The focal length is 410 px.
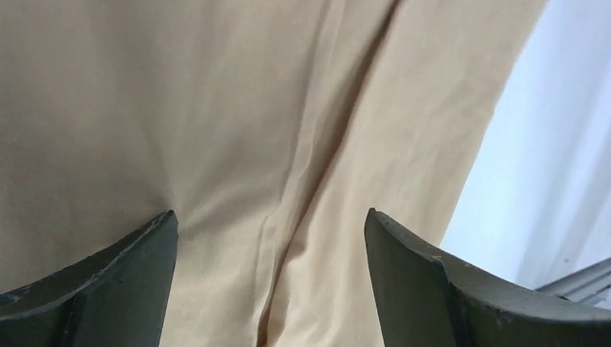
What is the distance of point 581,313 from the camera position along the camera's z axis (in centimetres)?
6.5

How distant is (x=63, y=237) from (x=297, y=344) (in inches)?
5.43

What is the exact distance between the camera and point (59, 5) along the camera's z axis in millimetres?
106

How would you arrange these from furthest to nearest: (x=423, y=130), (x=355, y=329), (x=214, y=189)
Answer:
(x=355, y=329), (x=423, y=130), (x=214, y=189)

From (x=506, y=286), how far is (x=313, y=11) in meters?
0.115

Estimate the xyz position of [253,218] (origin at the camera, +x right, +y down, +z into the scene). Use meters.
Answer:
(-0.022, 0.019, 0.170)

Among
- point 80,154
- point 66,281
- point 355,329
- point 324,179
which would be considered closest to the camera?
point 66,281

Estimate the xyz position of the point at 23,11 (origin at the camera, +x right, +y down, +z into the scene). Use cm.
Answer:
(-7.3, -4.2, 10.2)

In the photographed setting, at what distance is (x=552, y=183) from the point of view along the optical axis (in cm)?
36.2

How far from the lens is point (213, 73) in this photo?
14.0cm

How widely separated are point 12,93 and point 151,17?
0.044m

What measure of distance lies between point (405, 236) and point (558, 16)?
22.9 centimetres

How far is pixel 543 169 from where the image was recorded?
342 millimetres

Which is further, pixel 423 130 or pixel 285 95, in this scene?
pixel 423 130

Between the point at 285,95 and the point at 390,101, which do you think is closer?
the point at 285,95

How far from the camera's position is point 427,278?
9.0 cm

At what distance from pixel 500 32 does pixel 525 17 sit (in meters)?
0.022

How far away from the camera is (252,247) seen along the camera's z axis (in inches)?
6.91

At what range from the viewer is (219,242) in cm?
16.5

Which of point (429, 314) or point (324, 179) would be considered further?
point (324, 179)

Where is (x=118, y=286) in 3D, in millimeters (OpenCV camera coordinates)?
(-42, 25, 90)

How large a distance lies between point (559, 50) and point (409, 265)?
253mm

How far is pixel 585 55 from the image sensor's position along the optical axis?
31.2 cm
